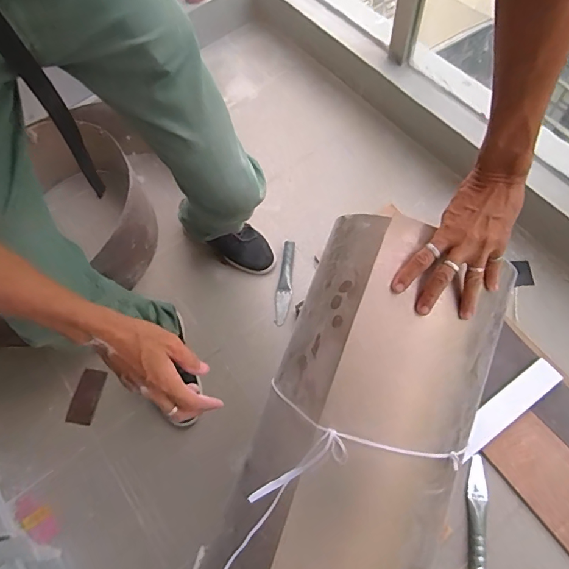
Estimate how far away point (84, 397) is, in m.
0.918
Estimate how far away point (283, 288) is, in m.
1.000
